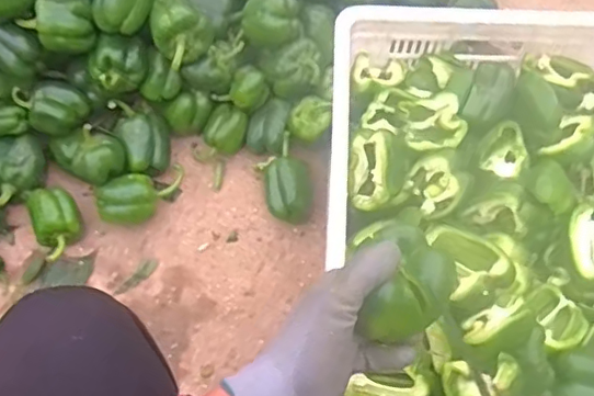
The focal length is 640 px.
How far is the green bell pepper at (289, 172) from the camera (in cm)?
92.8
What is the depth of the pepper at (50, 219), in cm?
90.5
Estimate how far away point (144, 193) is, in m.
0.891
